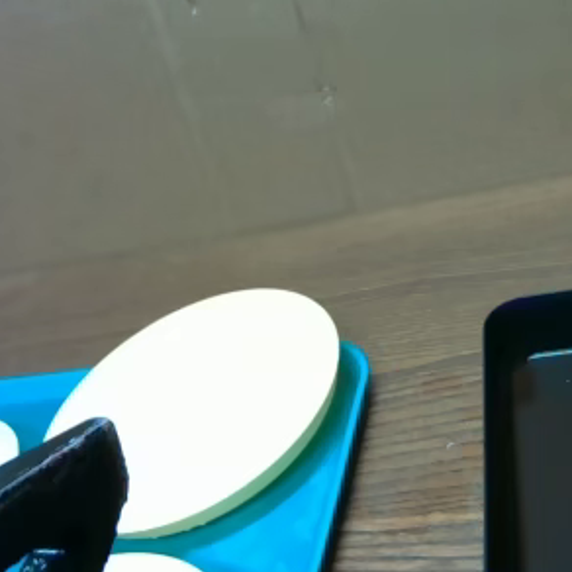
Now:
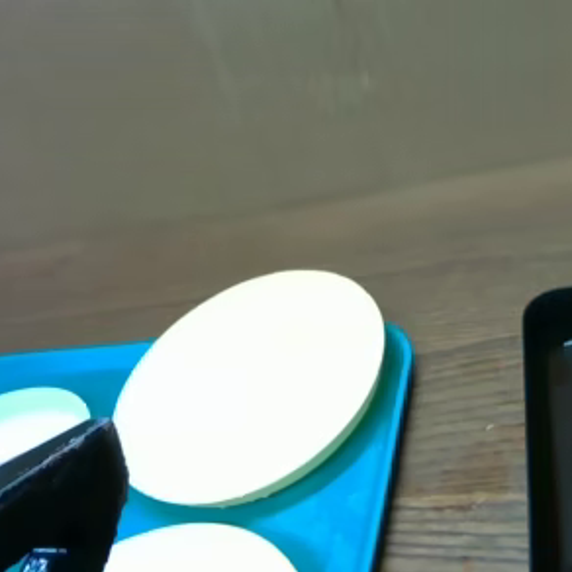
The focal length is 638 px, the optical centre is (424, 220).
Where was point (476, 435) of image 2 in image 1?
[436, 454]
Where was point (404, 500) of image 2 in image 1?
[354, 524]
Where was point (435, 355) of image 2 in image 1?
[395, 374]
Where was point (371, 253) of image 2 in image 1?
[332, 276]
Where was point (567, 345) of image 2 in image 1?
[532, 359]
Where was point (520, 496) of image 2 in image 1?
[478, 515]
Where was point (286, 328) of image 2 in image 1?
[238, 348]
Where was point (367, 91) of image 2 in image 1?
[331, 113]
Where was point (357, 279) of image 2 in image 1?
[315, 298]
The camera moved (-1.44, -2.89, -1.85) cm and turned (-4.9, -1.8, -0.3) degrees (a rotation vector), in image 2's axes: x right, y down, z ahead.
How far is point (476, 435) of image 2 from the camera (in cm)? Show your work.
In image 1: (436, 454)
Lens distortion: small
With the camera's turn undone = (436, 454) rotated by (4.9, 1.8, 0.3) degrees = (454, 394)
Parallax in y = 394 - 435 = -41 px
Pixels from centre = 394 - 220 = 174 px
Depth = (focal length * move down - pixels from centre * move ahead) / parallax = (638 * (-2.89) - 174 * (-1.85)) / (-41) = (-1843.82 - (-321.9)) / (-41) = -1521.92 / (-41) = 37.1 cm
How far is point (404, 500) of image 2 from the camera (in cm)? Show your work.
In image 1: (354, 524)
Lens distortion: small
With the camera's turn undone = (354, 524) rotated by (4.9, 1.8, 0.3) degrees = (375, 458)
Parallax in y = 458 - 500 = -42 px
Pixels from centre = 458 - 220 = 238 px
Depth = (focal length * move down - pixels from centre * move ahead) / parallax = (638 * (-2.89) - 238 * (-1.85)) / (-42) = (-1843.82 - (-440.3)) / (-42) = -1403.52 / (-42) = 33.4 cm
